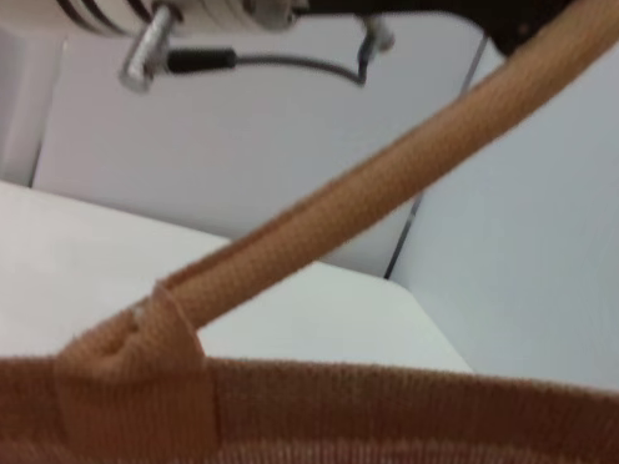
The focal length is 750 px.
(1) Work out how far the point at <110, 169> is from the camera's viewpoint. Measure in centimeters. A rough figure will do.
Solution: 77 cm
(2) Give me the range from the camera to the point at <15, 69>. Measure in centimeters. A rough figure will do.
Solution: 73 cm
(3) Along the viewing direction, how far away is the point at <386, 85>? Measure in centimeters. A rough figure will do.
Solution: 79 cm
(4) Report the depth value at the point at <531, 177>. Measure in centimeters. A rough figure will do.
Solution: 66 cm
(5) the camera and the point at <50, 55> less than 50 cm apart?
Solution: no
(6) Estimate the real-world distance between the point at <50, 55> and the point at <15, 69>. Measure in centimeters. A rough figure will do.
Solution: 4 cm
(7) Estimate how far from the lens the point at <174, 151> is. Measure in centimeters. A rough figure will do.
Solution: 78 cm
(8) Say the depth of the point at <301, 293>. Measure in centimeters. A rough figure will do.
Solution: 73 cm
